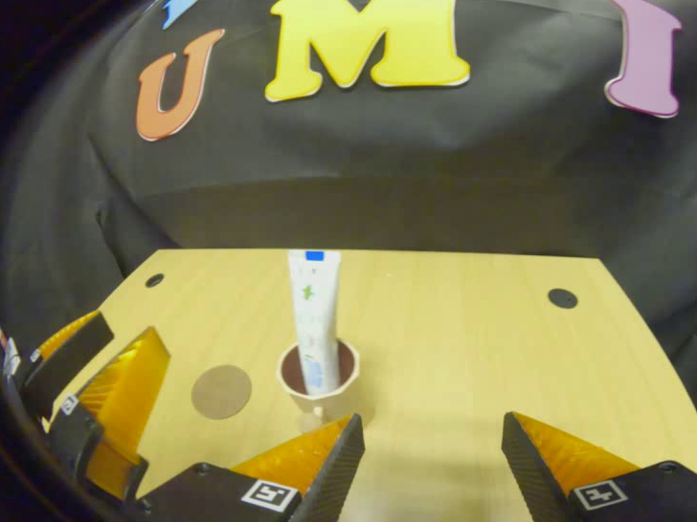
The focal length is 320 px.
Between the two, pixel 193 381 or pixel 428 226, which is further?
pixel 428 226

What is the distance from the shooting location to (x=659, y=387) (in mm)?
205

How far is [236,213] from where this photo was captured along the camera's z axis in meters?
0.627

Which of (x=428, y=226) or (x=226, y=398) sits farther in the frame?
(x=428, y=226)

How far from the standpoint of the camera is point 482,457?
0.735ft

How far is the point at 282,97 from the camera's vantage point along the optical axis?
0.474 metres

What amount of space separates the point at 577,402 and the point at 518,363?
9.8 centimetres

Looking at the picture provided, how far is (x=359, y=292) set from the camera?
0.497m

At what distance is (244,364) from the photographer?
1.276 feet

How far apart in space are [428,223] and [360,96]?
0.286 metres

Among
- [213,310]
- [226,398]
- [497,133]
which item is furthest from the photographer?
[213,310]

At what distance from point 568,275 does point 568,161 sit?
239 mm

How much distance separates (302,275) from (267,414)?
0.677 feet

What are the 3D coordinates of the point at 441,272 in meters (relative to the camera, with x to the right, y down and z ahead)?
(0.160, 0.023, 0.511)

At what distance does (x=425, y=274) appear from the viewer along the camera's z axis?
0.512m

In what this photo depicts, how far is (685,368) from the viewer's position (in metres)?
0.371

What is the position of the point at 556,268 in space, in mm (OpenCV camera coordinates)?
(380, 9, 472)
